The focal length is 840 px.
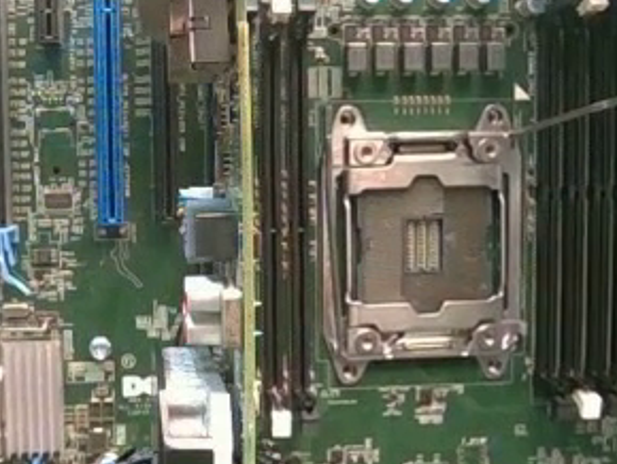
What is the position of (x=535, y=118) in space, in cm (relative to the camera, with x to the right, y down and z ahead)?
(8.3, -4.3, 33.2)

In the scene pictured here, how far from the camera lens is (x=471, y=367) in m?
0.334

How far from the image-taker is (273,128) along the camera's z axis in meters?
0.308

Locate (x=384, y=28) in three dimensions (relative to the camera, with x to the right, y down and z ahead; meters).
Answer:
(0.027, -0.075, 0.317)

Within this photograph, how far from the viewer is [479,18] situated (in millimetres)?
325

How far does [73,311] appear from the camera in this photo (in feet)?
0.979

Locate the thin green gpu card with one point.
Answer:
(201, 437)

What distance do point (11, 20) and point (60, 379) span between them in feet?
0.431

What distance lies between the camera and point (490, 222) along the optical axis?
1.082ft

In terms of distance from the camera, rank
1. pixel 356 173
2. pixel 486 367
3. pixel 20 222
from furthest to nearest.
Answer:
pixel 486 367 → pixel 356 173 → pixel 20 222

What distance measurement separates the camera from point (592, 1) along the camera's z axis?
31.5 centimetres

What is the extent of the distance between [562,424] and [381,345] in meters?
0.081

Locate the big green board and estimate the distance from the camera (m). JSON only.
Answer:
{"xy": [35, 139], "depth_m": 0.292}

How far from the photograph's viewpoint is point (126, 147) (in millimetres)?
298

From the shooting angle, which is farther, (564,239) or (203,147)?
(564,239)

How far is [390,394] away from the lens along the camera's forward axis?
1.073ft

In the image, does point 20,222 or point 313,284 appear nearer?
point 20,222

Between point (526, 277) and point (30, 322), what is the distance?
18.7 centimetres

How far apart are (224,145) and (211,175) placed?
0.039 feet
